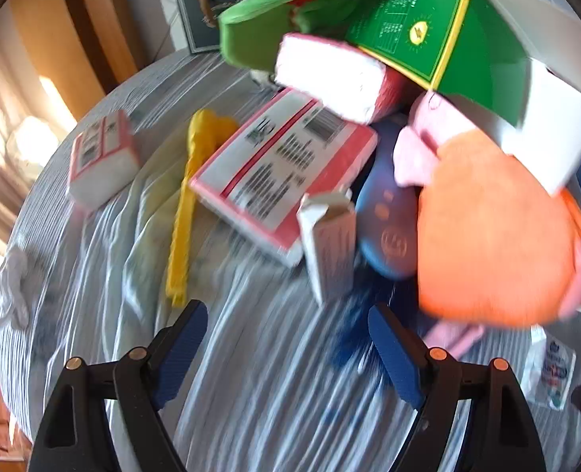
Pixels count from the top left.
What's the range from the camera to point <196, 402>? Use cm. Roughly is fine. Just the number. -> 13
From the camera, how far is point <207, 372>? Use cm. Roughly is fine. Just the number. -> 14
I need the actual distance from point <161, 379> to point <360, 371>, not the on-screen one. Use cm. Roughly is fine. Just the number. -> 13
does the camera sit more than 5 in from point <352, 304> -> yes
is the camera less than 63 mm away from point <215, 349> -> no
